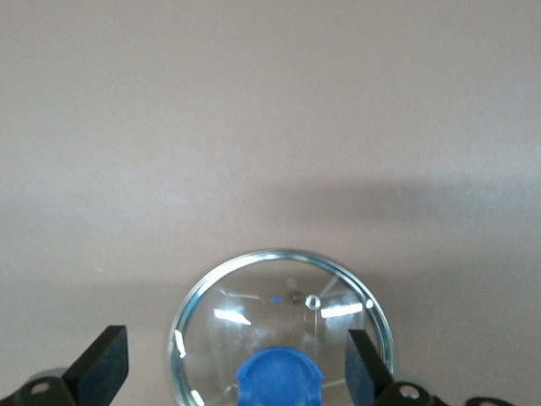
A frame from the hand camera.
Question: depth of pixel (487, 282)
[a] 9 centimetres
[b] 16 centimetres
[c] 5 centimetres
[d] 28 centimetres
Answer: d

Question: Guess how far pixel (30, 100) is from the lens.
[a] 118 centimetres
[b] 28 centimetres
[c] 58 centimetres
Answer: b

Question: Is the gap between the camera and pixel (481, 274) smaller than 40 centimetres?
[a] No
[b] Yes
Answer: b

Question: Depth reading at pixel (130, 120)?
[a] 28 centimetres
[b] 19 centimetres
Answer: a

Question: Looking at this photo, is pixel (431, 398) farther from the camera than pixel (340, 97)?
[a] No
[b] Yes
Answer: a

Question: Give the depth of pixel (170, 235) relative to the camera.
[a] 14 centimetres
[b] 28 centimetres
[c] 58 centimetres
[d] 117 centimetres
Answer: b

